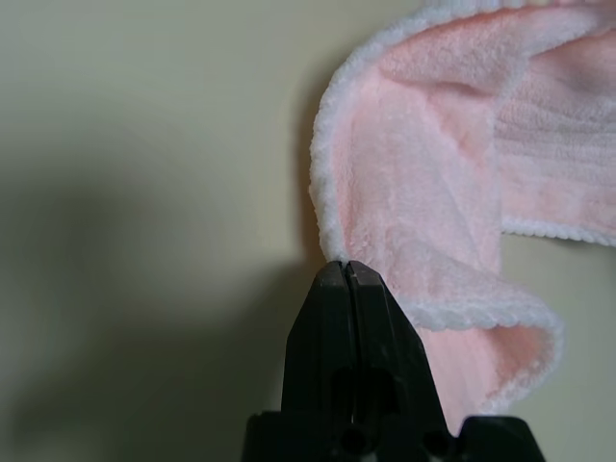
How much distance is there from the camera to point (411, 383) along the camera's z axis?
73 mm

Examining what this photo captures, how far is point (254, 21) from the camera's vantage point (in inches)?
6.39

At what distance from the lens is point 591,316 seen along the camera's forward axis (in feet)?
0.87

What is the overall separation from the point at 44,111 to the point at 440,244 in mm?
137

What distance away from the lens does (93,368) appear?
0.327 feet

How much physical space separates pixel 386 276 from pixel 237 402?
0.06 metres

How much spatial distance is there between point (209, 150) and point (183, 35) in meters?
0.05

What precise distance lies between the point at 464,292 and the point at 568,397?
16.4 centimetres

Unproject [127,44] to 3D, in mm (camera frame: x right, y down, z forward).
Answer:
(-62, -64, 126)

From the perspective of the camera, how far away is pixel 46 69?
11.0 cm

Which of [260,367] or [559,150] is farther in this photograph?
[559,150]

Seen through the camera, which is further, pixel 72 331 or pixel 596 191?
pixel 596 191

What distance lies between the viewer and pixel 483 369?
15.2cm

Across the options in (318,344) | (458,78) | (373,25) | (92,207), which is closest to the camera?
(318,344)

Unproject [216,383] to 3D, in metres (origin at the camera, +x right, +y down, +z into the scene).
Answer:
(-0.029, 0.046, 0.117)

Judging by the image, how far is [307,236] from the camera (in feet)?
0.49

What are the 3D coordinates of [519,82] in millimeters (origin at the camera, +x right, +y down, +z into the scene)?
(89, -65, 160)

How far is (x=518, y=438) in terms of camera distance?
0.06 metres

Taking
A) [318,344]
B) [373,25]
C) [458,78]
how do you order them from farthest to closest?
[373,25]
[458,78]
[318,344]

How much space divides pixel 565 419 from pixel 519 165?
0.516 feet

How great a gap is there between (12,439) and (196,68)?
0.407 ft

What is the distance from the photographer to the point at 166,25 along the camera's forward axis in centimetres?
13.7

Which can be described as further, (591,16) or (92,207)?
(591,16)
